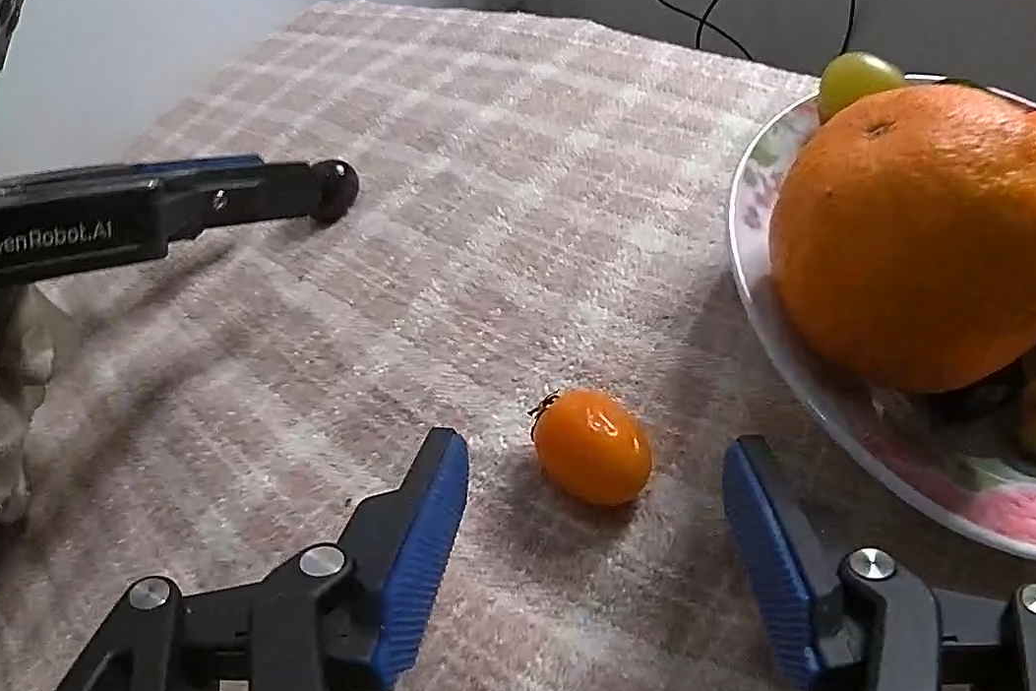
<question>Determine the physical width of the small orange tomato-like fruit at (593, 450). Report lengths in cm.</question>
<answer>3.1</answer>
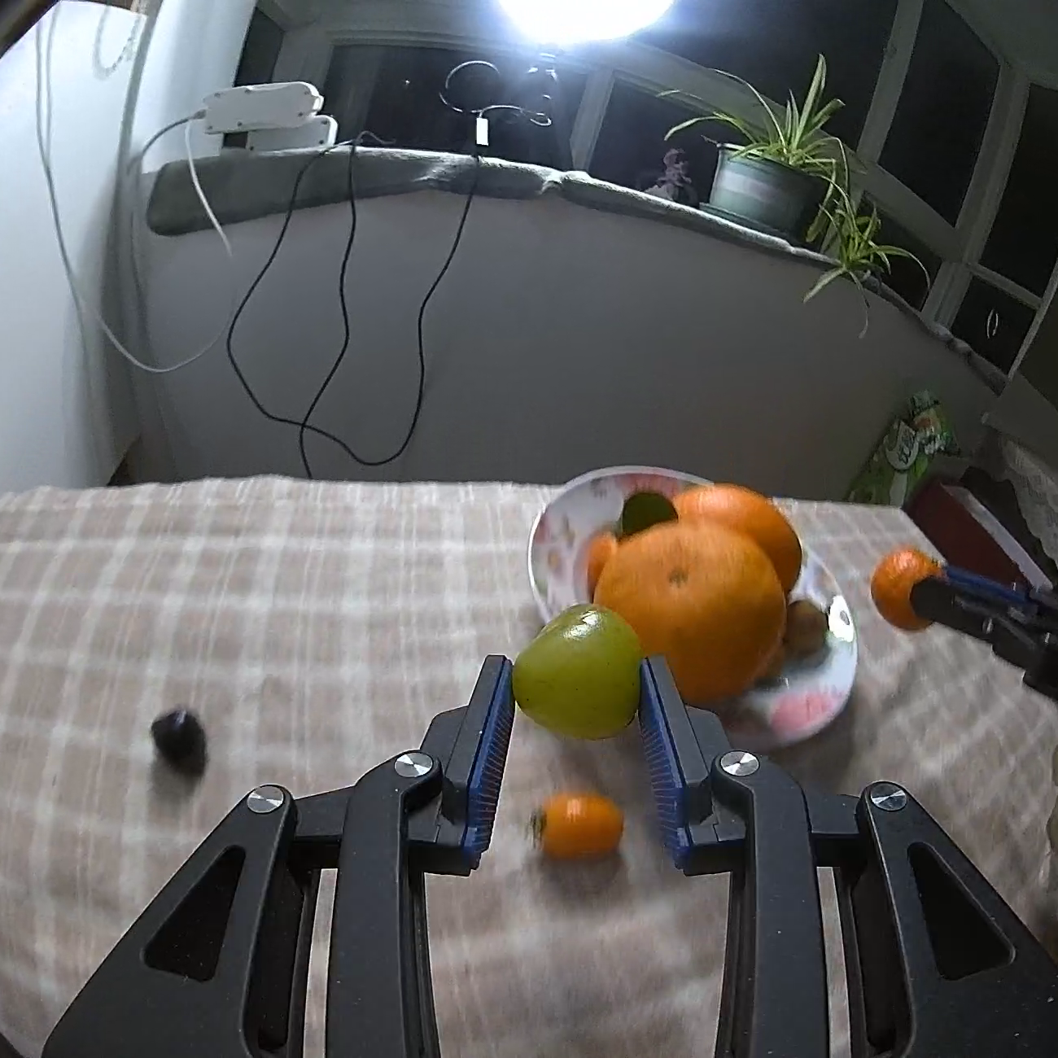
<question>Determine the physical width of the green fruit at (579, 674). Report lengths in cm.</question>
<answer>2.9</answer>
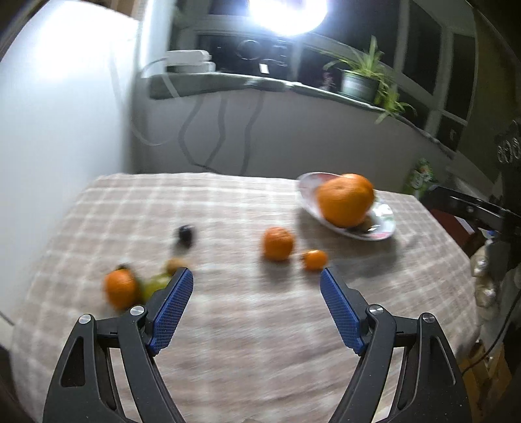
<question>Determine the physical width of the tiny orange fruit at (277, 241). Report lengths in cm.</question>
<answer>3.4</answer>
